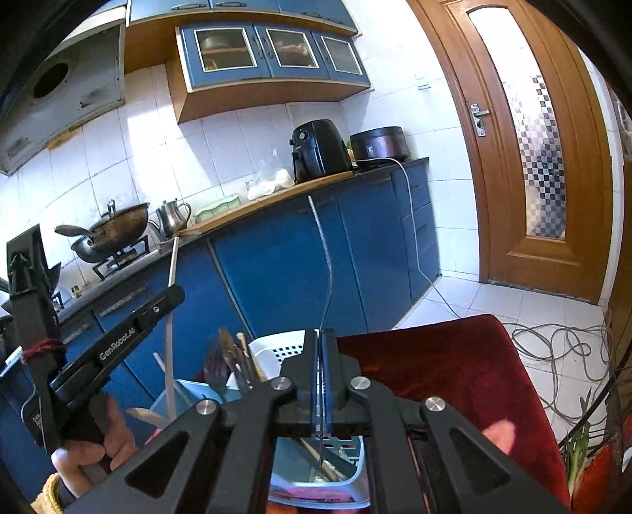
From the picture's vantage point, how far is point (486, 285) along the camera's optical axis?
1.23 m

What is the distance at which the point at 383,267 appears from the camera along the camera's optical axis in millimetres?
1071

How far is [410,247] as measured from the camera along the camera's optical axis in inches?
47.27

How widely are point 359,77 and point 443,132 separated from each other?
1.953 feet

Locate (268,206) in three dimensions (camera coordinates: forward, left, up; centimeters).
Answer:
(66.3, 13.8, 19.5)

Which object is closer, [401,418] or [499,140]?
[401,418]

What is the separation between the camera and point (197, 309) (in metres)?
0.59

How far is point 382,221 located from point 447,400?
0.89 metres

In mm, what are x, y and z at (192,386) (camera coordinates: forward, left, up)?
(201, 125, -113)

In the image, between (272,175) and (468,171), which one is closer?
(272,175)

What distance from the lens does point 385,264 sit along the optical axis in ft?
3.54

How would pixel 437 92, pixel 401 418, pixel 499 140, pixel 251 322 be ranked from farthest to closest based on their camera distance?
pixel 437 92
pixel 499 140
pixel 251 322
pixel 401 418

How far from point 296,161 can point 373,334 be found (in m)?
0.90

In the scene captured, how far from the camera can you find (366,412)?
6.9cm

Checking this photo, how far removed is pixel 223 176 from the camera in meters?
1.04

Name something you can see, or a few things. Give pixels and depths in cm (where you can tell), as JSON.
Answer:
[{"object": "white perforated container", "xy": [288, 350]}, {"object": "light-blue basket", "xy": [194, 394], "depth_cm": 20.6}, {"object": "metal fork", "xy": [330, 278]}, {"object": "dark red cloth", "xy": [435, 376], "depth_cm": 27.7}]

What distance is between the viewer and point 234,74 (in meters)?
0.68

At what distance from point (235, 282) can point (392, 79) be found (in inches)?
55.73
